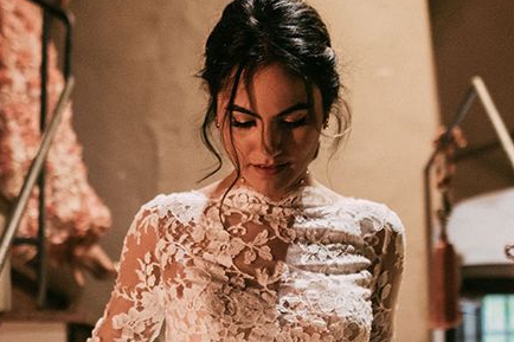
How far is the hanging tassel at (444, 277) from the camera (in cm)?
355.7
